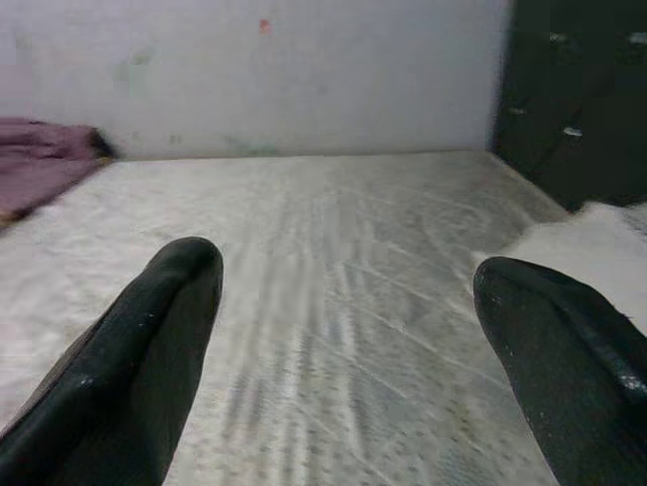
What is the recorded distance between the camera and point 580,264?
0.494 metres

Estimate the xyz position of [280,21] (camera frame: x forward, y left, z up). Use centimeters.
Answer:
(118.9, 13.0, 63.8)

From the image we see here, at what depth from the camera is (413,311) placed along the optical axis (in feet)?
2.057

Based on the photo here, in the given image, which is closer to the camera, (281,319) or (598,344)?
(598,344)

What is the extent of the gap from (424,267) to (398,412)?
0.318 m

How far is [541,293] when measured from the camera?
7.9 centimetres

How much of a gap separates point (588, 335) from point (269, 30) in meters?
1.315

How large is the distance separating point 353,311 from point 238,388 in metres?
0.209

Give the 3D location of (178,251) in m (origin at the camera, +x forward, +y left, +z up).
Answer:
(0.091, 0.033, -0.002)

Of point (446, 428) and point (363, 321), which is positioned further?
point (363, 321)

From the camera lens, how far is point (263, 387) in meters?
0.504

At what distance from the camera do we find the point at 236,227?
890 mm

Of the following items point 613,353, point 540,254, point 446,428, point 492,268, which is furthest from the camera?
point 540,254

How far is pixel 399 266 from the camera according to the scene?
2.414 ft

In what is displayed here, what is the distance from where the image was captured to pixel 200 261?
0.300ft

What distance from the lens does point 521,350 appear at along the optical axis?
0.085 meters

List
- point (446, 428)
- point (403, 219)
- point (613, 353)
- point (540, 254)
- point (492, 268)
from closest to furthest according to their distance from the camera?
point (613, 353) < point (492, 268) < point (446, 428) < point (540, 254) < point (403, 219)

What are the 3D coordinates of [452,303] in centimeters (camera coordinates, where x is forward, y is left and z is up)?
(64.3, -20.0, -9.8)

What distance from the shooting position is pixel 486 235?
828 mm

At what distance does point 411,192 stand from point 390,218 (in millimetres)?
159

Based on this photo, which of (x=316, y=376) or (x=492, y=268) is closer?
(x=492, y=268)

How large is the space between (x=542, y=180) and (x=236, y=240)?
2.447 ft

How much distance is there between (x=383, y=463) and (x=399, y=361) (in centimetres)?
14.5
